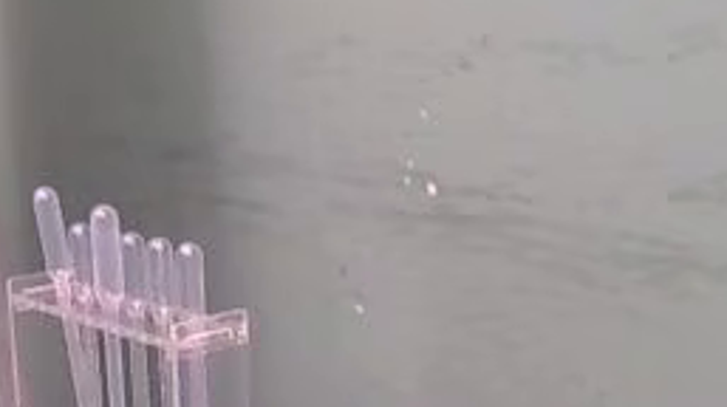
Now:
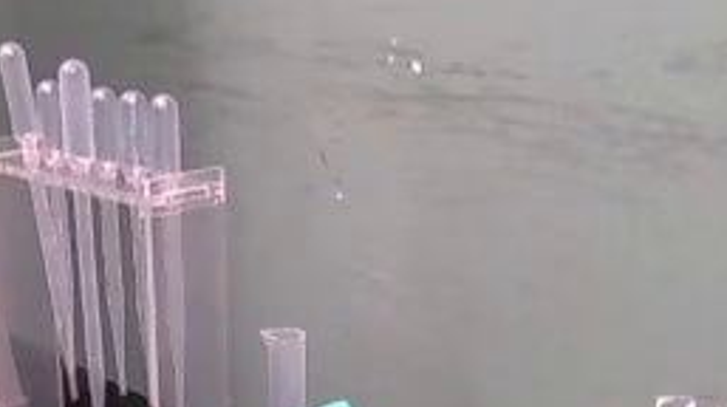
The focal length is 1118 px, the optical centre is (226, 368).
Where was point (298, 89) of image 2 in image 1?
[318, 207]
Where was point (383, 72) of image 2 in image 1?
[399, 192]
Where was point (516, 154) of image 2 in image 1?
[529, 274]
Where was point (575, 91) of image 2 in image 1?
[584, 217]
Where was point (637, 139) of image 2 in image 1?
[645, 264]
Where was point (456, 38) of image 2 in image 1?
[469, 164]
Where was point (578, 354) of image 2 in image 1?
out of view
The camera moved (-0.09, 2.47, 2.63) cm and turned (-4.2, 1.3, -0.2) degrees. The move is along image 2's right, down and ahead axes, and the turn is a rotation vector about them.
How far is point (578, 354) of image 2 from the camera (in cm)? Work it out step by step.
Same point in image 1: out of view, so can't triangulate
Depth by eye ~ 80.0 cm
